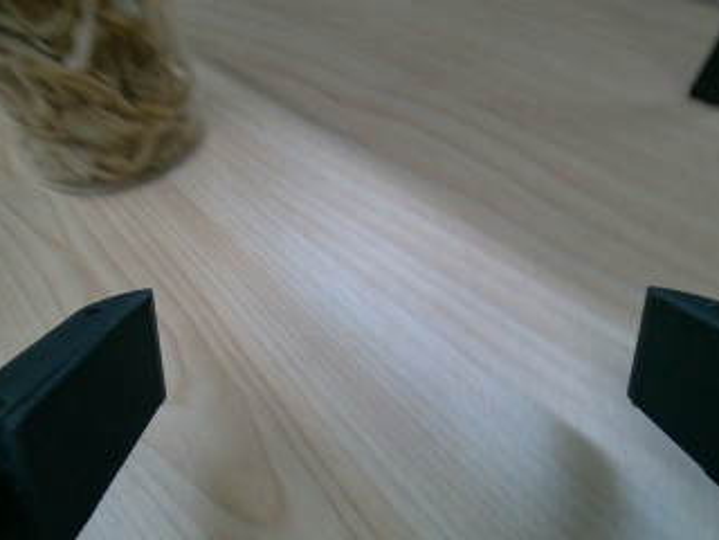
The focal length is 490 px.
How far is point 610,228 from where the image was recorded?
0.192 meters

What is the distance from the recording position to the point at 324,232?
19.3 cm

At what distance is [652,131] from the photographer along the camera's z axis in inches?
9.16

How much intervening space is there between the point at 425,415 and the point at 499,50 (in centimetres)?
23.1

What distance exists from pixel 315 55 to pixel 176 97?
0.099 metres

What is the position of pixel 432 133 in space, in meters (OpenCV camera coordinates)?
(0.035, -0.065, 0.235)

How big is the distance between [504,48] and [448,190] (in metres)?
0.132

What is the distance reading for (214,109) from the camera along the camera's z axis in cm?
25.1

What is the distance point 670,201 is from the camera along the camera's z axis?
201mm

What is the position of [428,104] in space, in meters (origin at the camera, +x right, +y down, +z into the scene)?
(0.035, -0.085, 0.251)

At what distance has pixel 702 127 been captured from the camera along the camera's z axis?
233 mm

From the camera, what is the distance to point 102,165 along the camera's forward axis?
8.42 inches

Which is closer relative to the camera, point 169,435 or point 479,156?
point 169,435

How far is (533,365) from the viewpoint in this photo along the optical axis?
0.497 ft

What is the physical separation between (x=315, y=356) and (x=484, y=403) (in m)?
0.053

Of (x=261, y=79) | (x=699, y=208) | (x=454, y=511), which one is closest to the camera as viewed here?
(x=454, y=511)

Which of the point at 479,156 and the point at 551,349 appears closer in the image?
the point at 551,349

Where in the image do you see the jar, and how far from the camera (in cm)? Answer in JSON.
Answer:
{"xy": [84, 95], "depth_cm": 19.1}
